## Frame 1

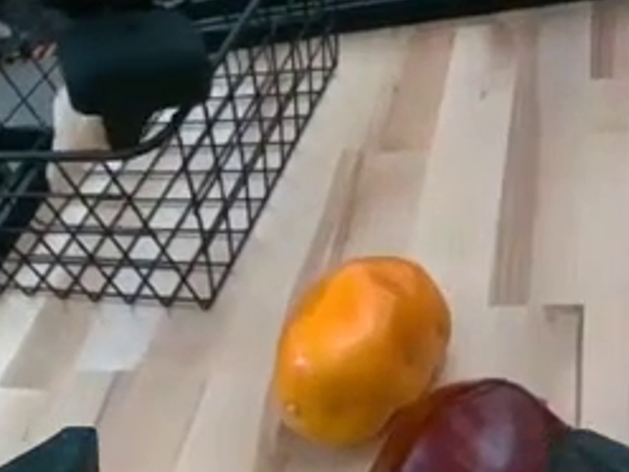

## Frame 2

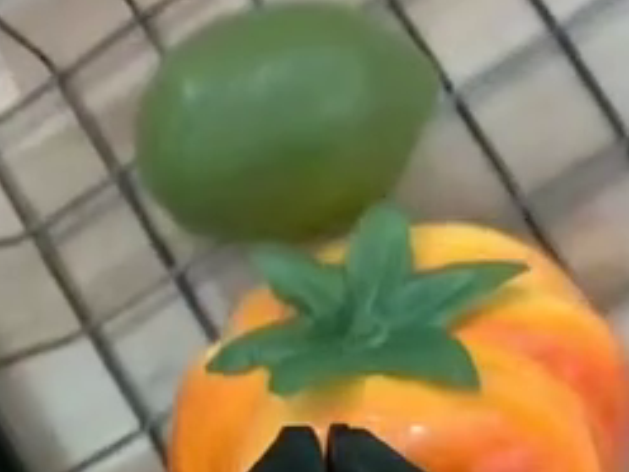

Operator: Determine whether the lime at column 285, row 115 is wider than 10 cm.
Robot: no
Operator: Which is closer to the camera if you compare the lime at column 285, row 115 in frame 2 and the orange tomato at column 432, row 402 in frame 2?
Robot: the orange tomato
